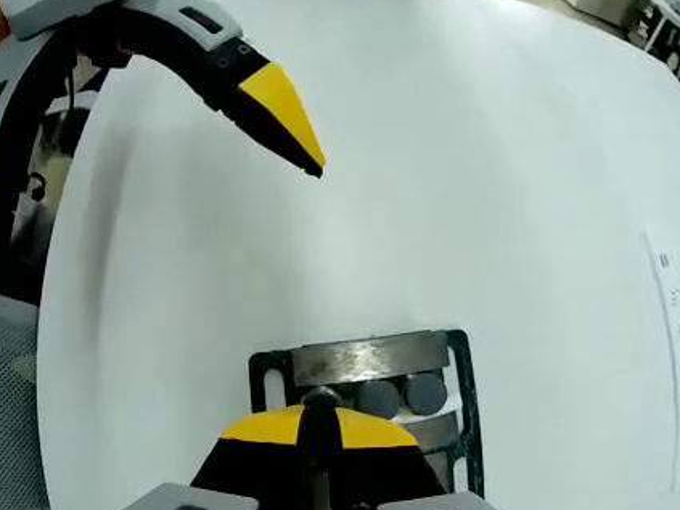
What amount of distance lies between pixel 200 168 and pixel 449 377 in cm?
23.9

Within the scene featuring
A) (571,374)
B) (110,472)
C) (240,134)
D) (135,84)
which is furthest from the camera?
(135,84)

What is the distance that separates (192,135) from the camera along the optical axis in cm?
26.1

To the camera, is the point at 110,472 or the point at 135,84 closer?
the point at 110,472

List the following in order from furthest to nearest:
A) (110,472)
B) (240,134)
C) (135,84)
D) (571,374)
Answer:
(135,84)
(240,134)
(571,374)
(110,472)

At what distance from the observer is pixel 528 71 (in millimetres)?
332

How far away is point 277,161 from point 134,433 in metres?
0.226

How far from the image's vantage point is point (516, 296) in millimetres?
226

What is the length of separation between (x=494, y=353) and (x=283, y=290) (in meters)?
0.149

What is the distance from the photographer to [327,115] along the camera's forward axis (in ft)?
0.905

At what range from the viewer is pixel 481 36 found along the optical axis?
13.86 inches

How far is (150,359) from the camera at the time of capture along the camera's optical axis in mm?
194

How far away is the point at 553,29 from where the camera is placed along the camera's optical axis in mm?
400

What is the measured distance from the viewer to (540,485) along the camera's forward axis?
0.571 ft

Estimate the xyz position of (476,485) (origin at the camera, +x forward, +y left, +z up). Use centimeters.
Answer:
(17.1, -9.1, -14.8)

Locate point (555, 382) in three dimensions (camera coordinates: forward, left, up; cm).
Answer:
(20.3, -16.1, -9.4)

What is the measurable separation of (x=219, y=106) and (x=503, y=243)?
21.7 centimetres

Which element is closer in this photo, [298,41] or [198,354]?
[198,354]

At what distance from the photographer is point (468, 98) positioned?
29.8 cm

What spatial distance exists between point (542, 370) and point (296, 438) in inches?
8.06

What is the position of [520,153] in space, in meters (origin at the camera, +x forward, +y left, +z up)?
(0.277, -0.170, 0.092)

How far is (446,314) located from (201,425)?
0.173 metres

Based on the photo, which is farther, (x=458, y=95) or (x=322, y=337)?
(x=458, y=95)
